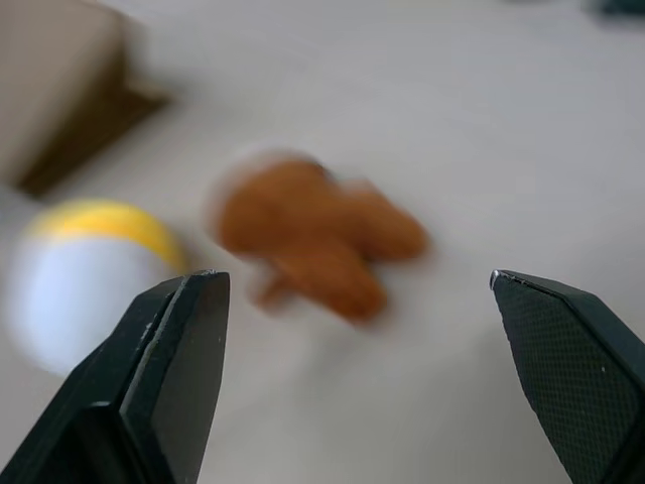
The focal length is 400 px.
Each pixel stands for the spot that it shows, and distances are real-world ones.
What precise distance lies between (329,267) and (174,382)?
0.313ft

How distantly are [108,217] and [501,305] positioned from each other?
0.164 metres

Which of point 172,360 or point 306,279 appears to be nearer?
point 172,360

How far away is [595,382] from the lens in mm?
65

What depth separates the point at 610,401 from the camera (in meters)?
0.061

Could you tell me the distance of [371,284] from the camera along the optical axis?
150mm

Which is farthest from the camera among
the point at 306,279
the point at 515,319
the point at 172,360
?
the point at 306,279

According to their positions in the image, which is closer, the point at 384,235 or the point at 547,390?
the point at 547,390

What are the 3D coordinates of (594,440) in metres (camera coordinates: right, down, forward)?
(0.046, 0.032, 0.065)

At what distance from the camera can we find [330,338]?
0.503 ft

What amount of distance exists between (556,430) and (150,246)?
0.162m

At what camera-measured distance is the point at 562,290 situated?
77 millimetres

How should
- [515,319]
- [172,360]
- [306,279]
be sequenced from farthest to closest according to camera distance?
[306,279], [515,319], [172,360]

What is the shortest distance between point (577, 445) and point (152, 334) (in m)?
0.075

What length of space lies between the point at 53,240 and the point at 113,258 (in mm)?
27

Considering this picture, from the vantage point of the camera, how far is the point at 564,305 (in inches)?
2.85

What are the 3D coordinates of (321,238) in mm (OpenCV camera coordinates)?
(2, -2, 161)

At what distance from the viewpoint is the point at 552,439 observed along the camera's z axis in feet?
0.249

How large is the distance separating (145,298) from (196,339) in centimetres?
1.2

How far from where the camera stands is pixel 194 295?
75 mm

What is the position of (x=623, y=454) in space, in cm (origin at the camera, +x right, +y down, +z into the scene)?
(4.7, 3.2, 6.0)

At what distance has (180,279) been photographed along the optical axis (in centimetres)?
8.0

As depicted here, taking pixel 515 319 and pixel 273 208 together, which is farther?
pixel 273 208
